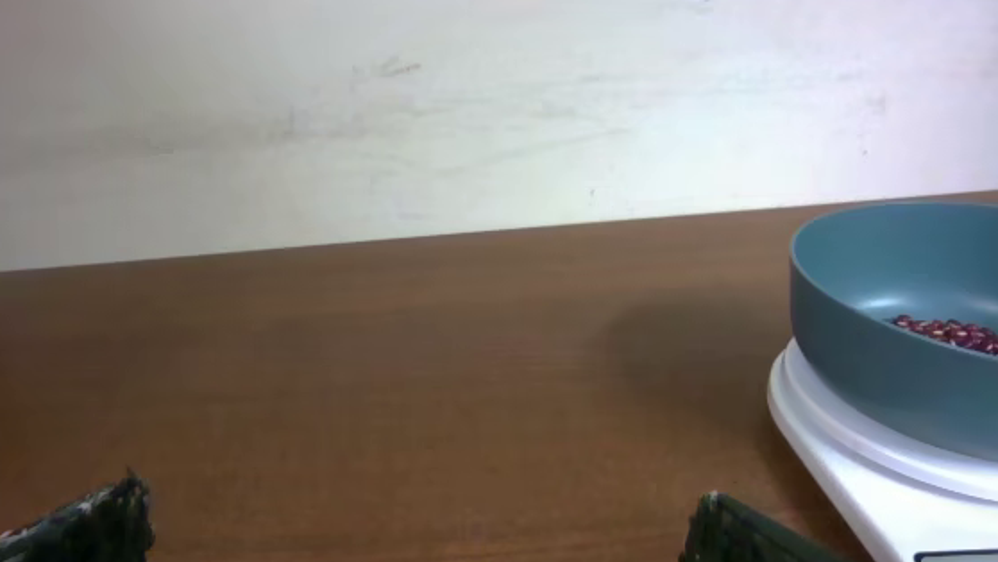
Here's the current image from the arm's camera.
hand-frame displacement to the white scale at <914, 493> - right 21.9 centimetres, down 11.3 centimetres, forward 12.6 centimetres
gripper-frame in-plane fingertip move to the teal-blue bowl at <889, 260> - right 27.1 centimetres, down 4.8 centimetres
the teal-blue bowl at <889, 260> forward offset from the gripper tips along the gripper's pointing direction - 24.8 centimetres
